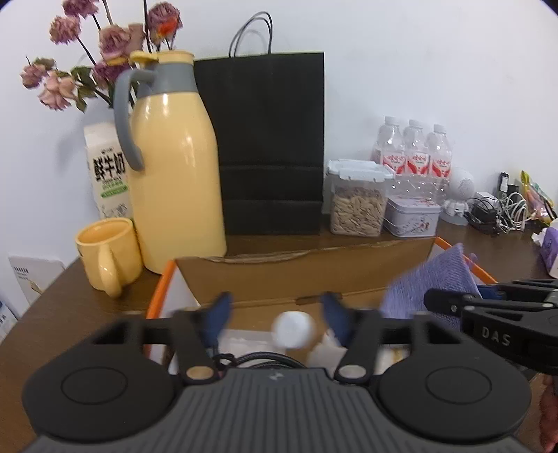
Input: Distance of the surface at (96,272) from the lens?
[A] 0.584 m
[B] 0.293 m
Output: B
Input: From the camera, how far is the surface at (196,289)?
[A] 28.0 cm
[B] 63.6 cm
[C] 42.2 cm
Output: A
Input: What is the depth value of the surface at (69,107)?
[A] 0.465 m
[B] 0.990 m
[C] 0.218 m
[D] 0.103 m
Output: A
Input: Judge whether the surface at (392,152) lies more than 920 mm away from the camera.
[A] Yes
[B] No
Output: B
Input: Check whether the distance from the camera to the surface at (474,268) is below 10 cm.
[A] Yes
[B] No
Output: B
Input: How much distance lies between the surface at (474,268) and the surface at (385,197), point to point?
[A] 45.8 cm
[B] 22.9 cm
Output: B
